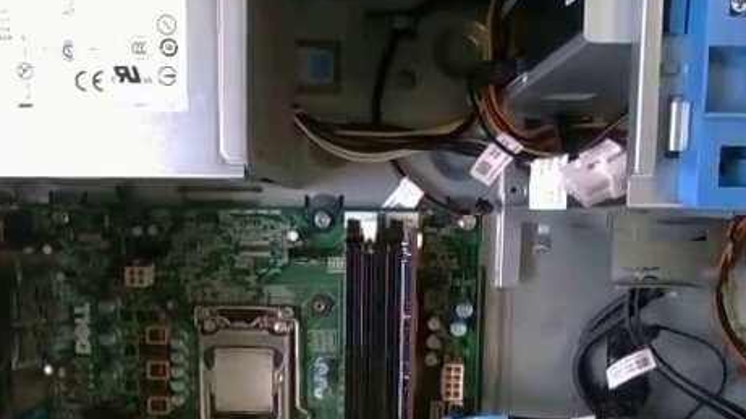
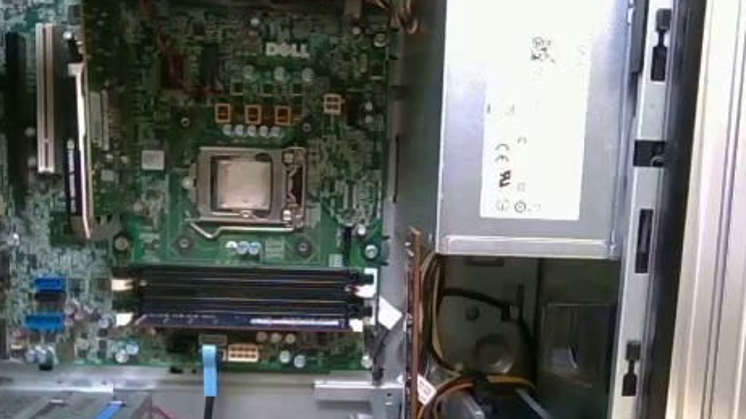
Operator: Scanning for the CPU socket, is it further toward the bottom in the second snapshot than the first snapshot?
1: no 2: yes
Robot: 1
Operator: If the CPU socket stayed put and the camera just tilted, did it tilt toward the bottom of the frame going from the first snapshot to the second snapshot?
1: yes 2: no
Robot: 1
